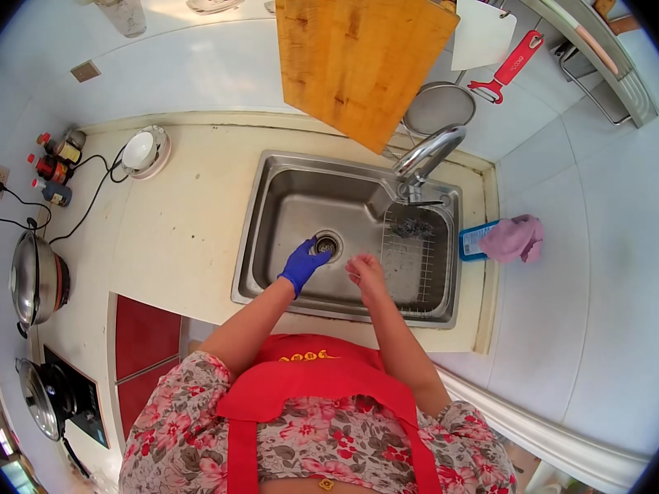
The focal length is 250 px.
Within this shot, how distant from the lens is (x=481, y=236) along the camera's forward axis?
57.3 centimetres

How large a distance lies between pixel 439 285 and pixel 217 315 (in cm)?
62.8

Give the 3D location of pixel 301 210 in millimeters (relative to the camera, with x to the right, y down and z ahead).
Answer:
(-96, -125, 852)

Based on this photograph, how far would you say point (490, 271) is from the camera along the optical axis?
650mm

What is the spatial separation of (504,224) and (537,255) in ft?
0.376

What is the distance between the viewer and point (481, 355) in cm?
59.4

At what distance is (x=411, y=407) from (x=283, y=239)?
0.687 m

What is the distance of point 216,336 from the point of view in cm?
37.0

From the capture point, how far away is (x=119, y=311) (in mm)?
1289

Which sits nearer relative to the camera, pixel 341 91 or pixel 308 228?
pixel 341 91

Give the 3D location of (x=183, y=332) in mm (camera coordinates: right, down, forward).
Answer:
(-795, 466, 1165)

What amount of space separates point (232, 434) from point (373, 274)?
0.405m

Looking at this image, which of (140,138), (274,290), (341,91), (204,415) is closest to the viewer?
(204,415)

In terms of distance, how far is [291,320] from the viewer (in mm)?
602

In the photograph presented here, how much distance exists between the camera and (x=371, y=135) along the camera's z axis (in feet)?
1.383

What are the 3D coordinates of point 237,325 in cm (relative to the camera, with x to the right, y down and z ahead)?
(-14.9, 12.8, 38.0)

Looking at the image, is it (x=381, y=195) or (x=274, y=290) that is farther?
(x=381, y=195)

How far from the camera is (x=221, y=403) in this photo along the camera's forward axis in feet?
0.712

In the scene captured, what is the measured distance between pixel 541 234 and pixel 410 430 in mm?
495

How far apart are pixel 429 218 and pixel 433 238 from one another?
0.219 ft

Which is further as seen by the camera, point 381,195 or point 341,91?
point 381,195

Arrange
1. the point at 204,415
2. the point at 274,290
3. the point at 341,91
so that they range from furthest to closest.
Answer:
the point at 274,290 > the point at 341,91 > the point at 204,415

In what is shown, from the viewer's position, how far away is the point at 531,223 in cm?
43.8
